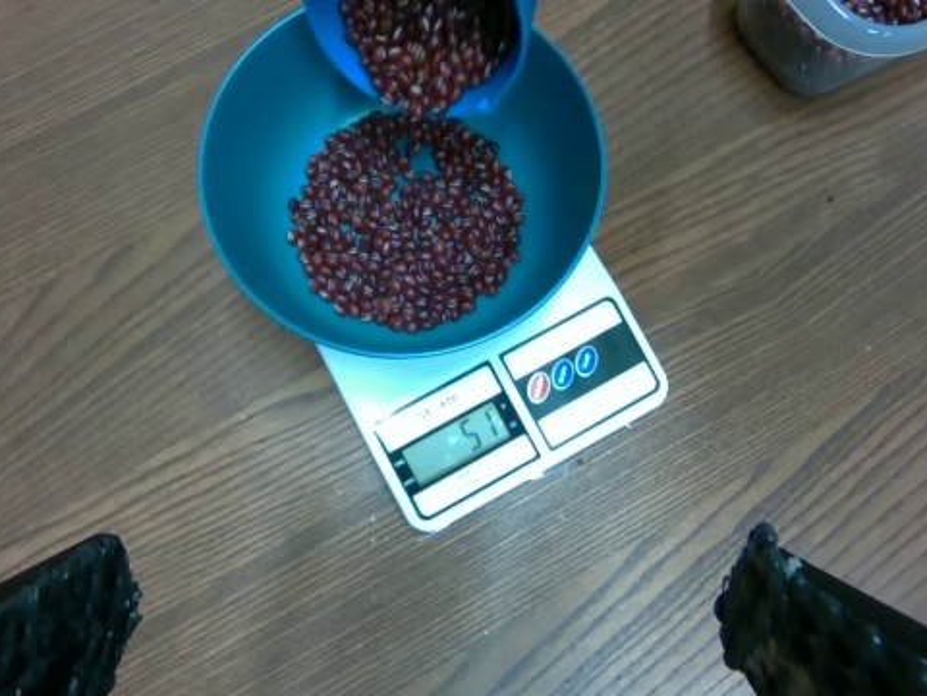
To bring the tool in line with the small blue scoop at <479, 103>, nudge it right.
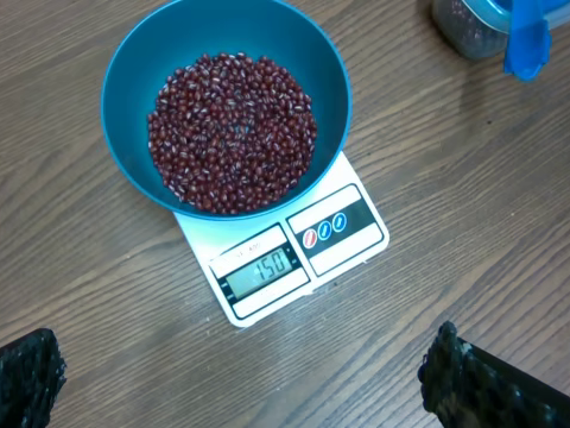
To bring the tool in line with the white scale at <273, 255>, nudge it right.
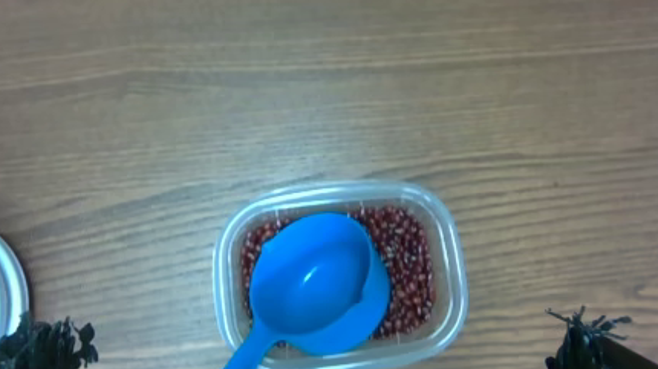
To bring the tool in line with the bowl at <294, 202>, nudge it left.
